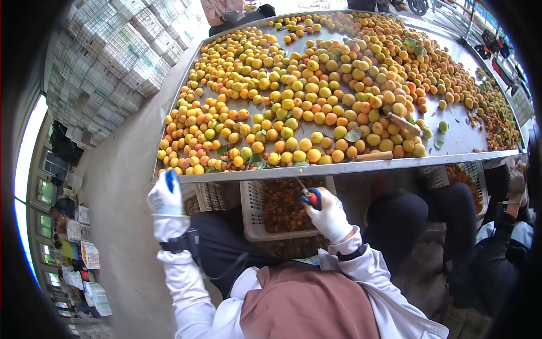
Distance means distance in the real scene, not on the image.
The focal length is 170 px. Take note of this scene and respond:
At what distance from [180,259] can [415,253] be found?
944mm

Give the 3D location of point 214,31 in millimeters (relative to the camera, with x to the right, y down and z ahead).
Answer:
(-469, -1026, 916)

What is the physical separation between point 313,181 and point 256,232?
35.3 cm

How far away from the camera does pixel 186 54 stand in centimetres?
172.7

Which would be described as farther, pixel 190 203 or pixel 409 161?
pixel 190 203

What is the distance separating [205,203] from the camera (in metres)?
0.745

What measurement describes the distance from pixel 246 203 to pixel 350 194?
0.497 meters

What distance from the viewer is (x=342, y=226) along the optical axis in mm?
336

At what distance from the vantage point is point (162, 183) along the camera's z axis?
0.323 m

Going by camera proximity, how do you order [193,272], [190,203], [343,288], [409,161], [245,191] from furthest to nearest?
[190,203], [245,191], [409,161], [193,272], [343,288]

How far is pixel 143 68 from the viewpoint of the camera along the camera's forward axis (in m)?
1.271

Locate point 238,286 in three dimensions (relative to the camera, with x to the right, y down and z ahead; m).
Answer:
(-0.113, 0.340, 0.410)

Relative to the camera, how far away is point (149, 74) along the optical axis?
53.56 inches

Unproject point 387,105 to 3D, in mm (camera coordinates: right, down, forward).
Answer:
(337, -195, 426)

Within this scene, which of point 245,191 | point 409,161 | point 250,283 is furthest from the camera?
point 245,191

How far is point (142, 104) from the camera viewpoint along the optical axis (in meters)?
1.594

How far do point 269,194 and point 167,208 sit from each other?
1.901ft

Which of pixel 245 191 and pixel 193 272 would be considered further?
pixel 245 191

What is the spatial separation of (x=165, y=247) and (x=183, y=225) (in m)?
0.078

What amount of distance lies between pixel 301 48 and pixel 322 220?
0.788 meters

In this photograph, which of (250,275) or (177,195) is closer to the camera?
(177,195)

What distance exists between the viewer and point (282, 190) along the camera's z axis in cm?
86.3

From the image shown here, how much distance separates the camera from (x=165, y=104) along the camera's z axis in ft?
3.368
